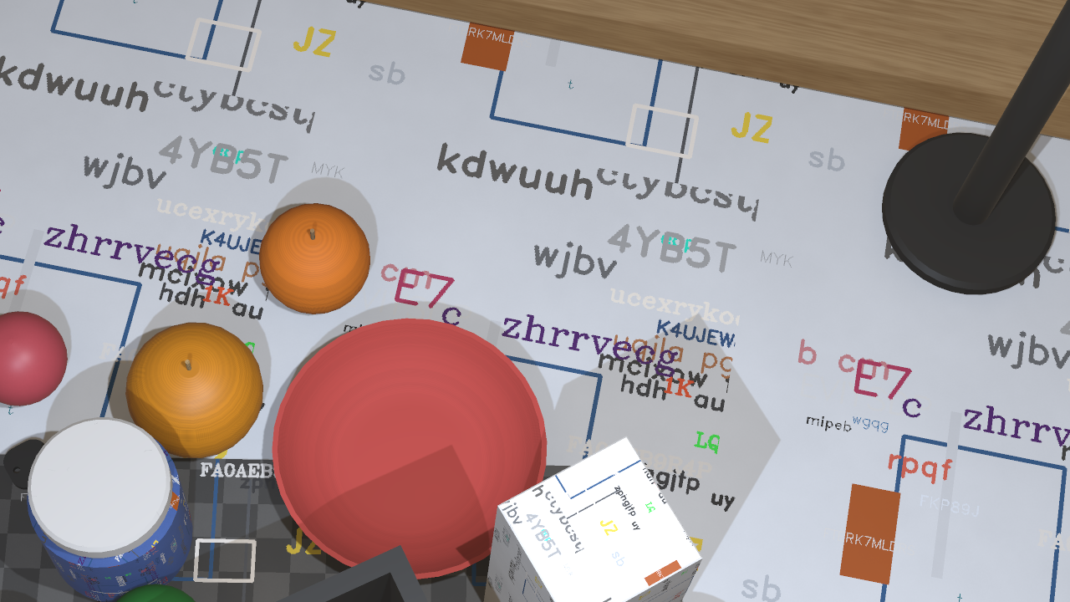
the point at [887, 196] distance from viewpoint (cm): 129
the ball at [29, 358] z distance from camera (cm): 118
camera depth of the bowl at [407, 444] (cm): 122
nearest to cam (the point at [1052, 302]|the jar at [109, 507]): jar at [109, 507]
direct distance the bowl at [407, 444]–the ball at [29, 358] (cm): 22
